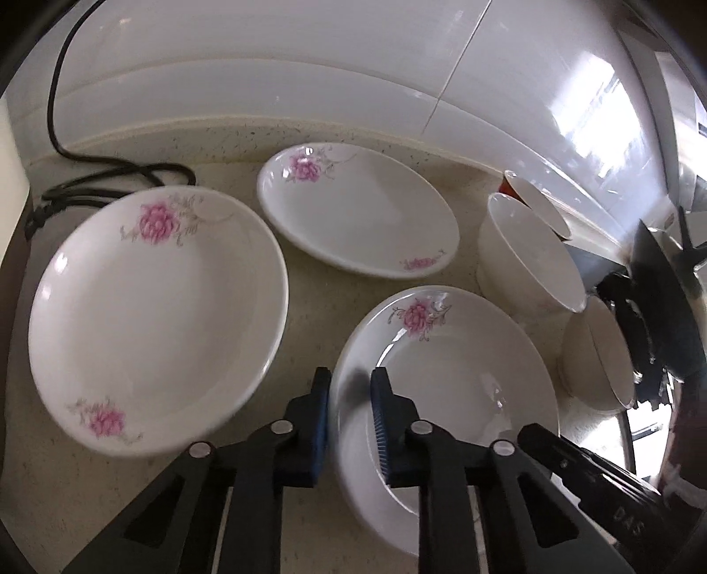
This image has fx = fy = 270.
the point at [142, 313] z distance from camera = 12 cm
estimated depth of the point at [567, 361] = 18 cm
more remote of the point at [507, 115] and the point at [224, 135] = the point at [507, 115]
